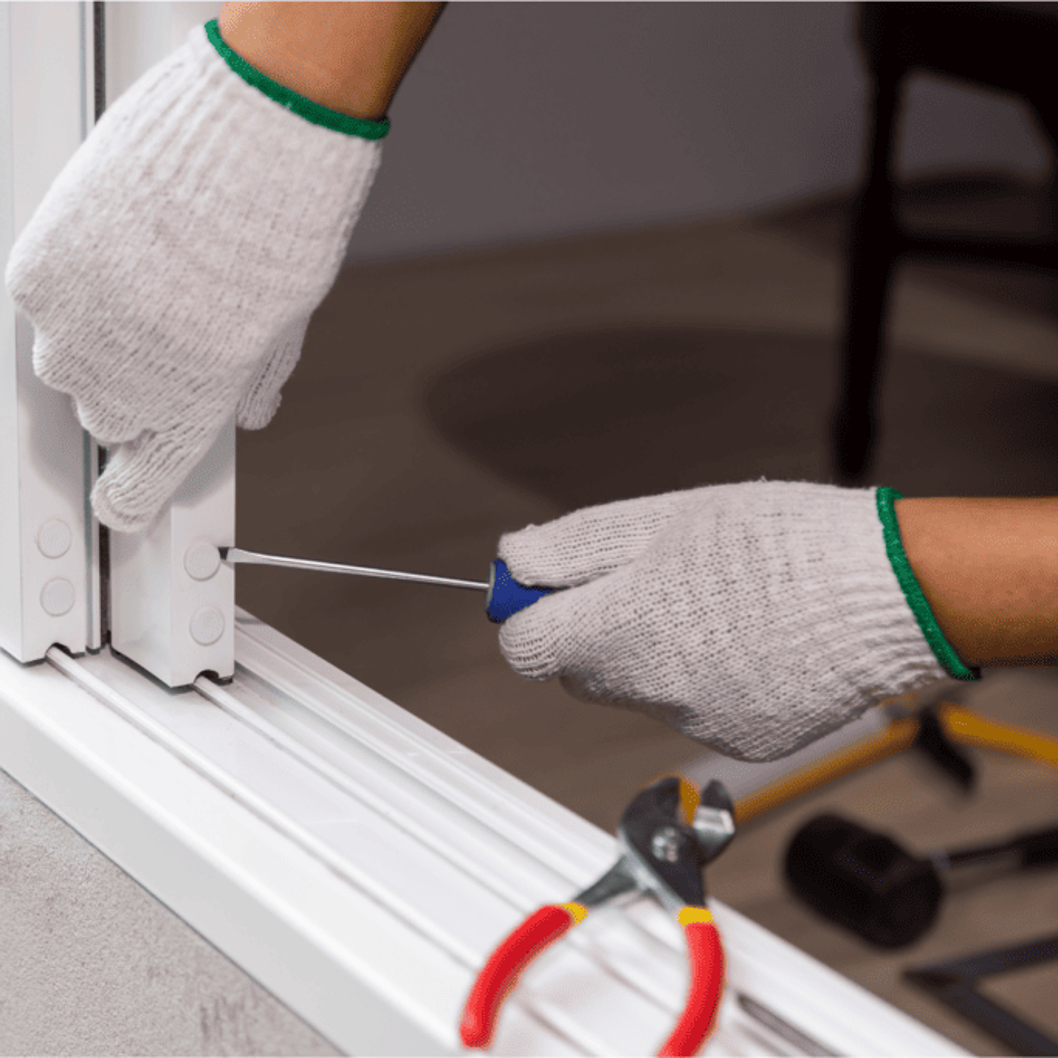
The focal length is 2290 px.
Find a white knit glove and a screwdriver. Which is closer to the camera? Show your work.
White knit glove: pixel (188, 261), depth ≈ 80.8 cm
Screwdriver: pixel (493, 589), depth ≈ 90.2 cm
Compare the depths: 80.8 < 90.2
Closer to the camera: white knit glove
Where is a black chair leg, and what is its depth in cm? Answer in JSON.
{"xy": [868, 290], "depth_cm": 237.2}
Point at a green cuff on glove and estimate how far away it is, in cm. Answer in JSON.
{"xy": [916, 590], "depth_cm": 83.2}
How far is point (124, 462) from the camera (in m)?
0.858
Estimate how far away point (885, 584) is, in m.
0.835
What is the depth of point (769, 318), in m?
3.254
